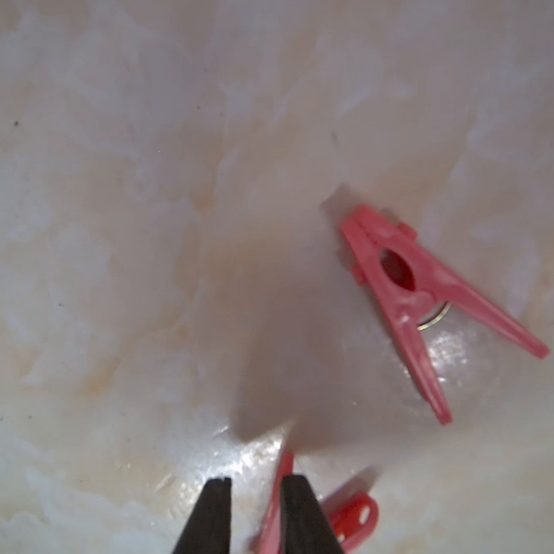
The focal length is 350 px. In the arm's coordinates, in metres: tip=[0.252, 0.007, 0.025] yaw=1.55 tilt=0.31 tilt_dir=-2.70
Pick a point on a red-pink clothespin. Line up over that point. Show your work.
Red-pink clothespin: pixel (270, 546)
Where the gripper would land: (274, 466)
Gap right in the picture: about -0.001 m
Gap up in the picture: about -0.018 m
Picture right, in the arm's axes = (cos(yaw), sin(yaw)) = (cos(1.55), sin(1.55)) = (0.021, 1.000)
Picture up, in the arm's axes = (-sin(yaw), cos(yaw)) = (-1.000, 0.021)
Move = gap right * picture right + gap up * picture up = -0.001 * (0.021, 1.000) + (-0.018) * (-1.000, 0.021) = (0.018, -0.001) m
New position = tip + move = (0.252, 0.007) + (0.018, -0.001) = (0.270, 0.006) m
Length of the move = sqrt(0.018^2 + (-0.001)^2) = 0.018 m
Already lined up (within 0.02 m)? 0.018 < 0.02, so yes
